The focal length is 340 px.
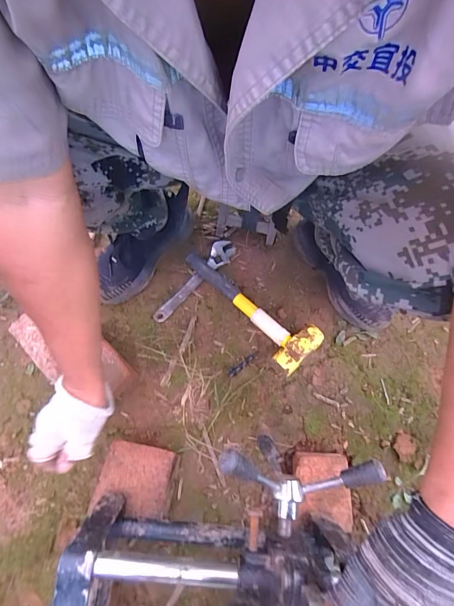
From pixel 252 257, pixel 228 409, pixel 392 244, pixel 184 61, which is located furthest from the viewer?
pixel 252 257

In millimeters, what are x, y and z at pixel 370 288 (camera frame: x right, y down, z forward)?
(151, -15, 356)

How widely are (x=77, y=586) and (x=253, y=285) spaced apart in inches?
22.22

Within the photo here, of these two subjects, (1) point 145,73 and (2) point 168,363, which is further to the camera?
(2) point 168,363

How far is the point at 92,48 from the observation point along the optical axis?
233mm

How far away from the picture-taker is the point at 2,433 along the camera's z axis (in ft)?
2.07

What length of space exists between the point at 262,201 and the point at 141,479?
457 millimetres

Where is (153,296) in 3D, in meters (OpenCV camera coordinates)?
(-0.159, -0.013, 0.733)

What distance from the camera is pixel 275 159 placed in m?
0.30

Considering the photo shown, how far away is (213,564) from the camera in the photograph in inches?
14.88

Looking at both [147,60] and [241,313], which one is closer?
[147,60]

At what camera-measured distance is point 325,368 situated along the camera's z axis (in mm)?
648

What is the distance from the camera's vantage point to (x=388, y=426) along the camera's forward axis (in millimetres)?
604

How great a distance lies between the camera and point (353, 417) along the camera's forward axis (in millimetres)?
609

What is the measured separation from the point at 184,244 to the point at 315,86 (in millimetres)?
573

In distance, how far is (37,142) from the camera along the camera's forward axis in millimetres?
261

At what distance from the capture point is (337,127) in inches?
9.22

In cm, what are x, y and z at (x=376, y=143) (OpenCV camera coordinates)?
(9.9, -10.6, 22.6)

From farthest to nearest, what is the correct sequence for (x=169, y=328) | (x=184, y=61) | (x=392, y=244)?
(x=169, y=328) > (x=392, y=244) > (x=184, y=61)

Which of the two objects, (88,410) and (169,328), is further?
(169,328)

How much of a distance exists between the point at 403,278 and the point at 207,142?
0.721ft

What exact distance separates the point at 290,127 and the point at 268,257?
0.53 metres

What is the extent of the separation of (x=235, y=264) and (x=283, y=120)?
1.716 ft
